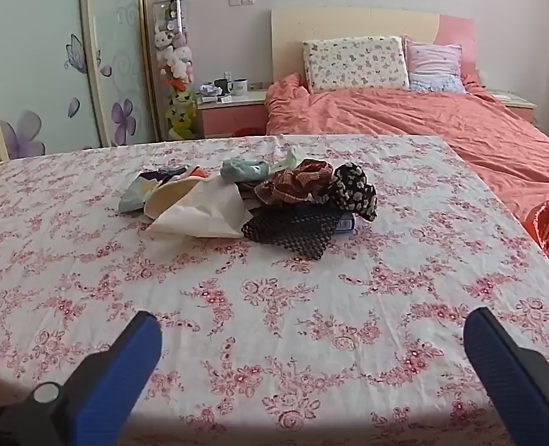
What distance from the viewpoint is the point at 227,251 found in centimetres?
40.8

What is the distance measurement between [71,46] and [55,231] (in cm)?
144.0

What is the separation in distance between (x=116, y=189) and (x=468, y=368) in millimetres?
544

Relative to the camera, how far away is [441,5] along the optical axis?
7.105ft

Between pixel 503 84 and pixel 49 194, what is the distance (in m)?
3.160

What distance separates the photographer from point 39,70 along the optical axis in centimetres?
119.3

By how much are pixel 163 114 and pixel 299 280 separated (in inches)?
100.01

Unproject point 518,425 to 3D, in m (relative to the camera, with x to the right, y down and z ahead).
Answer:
(0.060, 0.053, 0.068)

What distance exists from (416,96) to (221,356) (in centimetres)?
218.7

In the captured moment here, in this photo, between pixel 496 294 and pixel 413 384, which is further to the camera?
pixel 496 294

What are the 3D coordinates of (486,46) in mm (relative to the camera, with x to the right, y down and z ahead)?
(1645, -1407, 2304)

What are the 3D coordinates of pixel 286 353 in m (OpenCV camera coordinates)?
(0.008, 0.106, 0.285)

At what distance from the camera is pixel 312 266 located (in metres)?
0.380

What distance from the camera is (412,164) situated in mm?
580

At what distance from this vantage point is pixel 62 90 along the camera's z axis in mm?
1391

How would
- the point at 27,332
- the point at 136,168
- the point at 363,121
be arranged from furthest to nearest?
the point at 363,121 → the point at 136,168 → the point at 27,332

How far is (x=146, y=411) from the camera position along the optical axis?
240 mm

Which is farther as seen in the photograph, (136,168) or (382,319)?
(136,168)

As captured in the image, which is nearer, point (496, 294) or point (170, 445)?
point (170, 445)

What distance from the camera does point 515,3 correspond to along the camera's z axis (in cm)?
208.0

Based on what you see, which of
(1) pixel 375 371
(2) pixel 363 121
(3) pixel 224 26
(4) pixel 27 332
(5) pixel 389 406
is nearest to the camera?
(5) pixel 389 406

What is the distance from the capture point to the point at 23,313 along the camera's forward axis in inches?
12.73

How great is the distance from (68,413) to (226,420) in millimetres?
195
